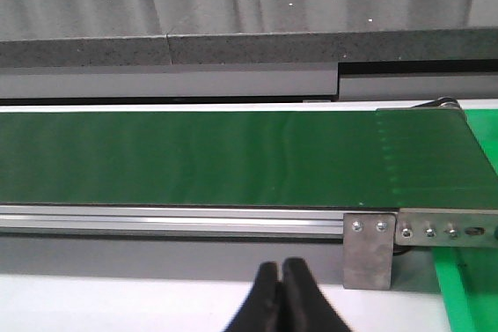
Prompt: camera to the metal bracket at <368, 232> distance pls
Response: 11.3 in.

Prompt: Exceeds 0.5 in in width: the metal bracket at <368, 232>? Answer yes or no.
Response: Yes.

